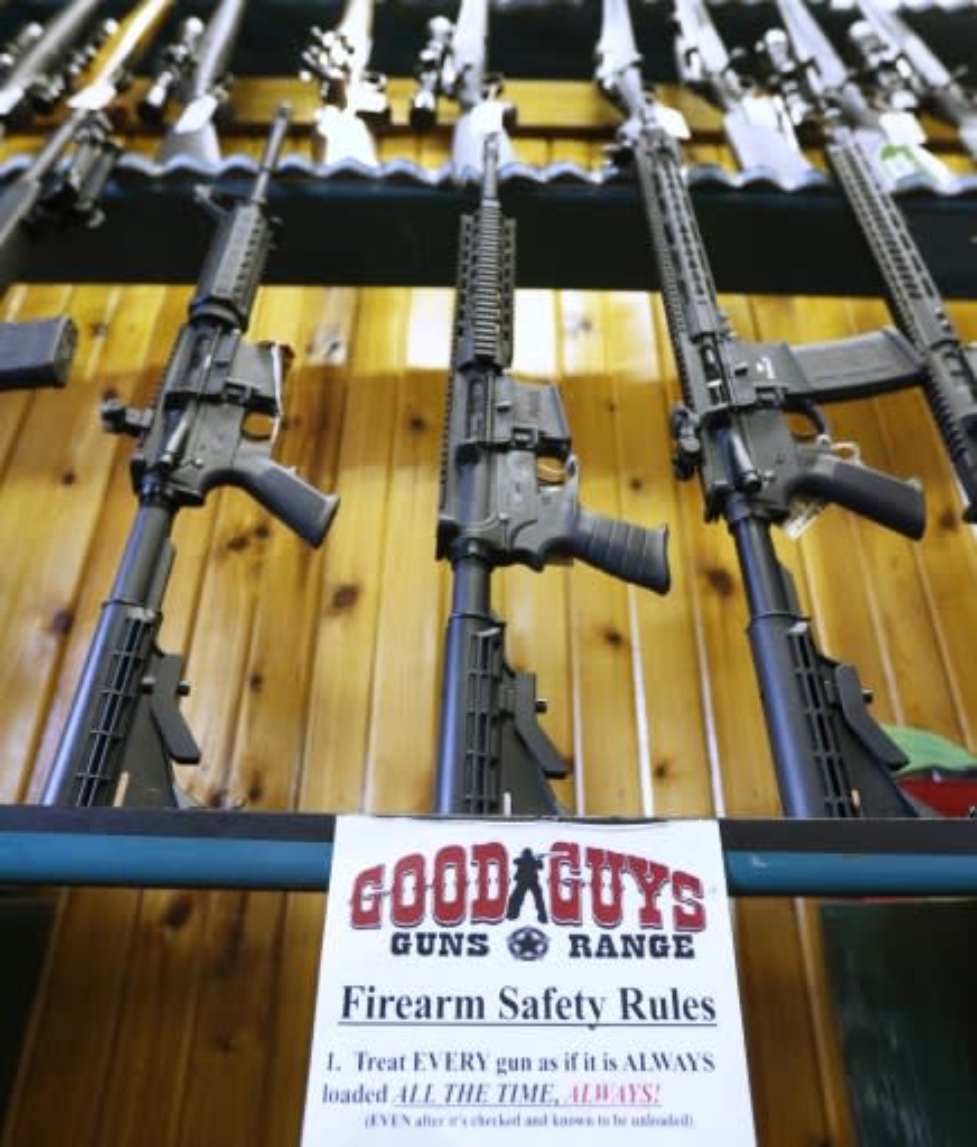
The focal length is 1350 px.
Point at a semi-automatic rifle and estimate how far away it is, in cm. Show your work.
Position in the image: (178, 480)
Opposite edges: (104, 803), (285, 110)
Size in the image = sqrt((285 - 104)^2 + (803 - 110)^2) = 716 px
Real size ≈ 72.0 cm
Distance = focal length * real size / size in the image = 1350 * 72.0 / 716 = 135.8 cm
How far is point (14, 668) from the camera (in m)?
1.593
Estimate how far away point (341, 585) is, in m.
1.657
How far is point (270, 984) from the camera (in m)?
1.364
